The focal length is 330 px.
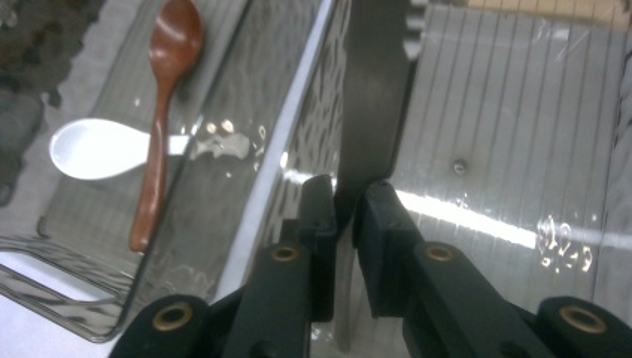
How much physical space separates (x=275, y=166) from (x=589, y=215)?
0.580 ft

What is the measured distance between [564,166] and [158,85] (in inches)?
9.91

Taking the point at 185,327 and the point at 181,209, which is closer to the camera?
the point at 185,327

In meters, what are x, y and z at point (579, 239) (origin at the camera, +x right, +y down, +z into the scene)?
(0.137, 0.031, 0.167)

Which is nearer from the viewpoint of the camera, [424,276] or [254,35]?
[424,276]

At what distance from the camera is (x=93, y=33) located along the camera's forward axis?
0.792 ft

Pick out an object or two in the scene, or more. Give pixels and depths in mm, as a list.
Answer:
- brown wooden spoon (160, 112): 210 mm
- white spoon (90, 149): 217 mm

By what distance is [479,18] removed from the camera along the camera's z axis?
0.21 m

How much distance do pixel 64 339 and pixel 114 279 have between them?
5.3cm

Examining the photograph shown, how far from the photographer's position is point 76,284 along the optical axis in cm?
22.1

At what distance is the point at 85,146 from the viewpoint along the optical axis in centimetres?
21.7

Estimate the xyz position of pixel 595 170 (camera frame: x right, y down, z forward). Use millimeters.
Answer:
(151, -4, 173)

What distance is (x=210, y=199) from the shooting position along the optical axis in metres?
0.16

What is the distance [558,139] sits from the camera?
0.592 ft

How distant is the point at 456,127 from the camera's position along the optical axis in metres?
0.19

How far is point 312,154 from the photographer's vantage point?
205 mm

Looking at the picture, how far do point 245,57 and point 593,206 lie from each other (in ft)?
0.64

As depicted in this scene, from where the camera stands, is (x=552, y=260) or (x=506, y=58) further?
(x=506, y=58)
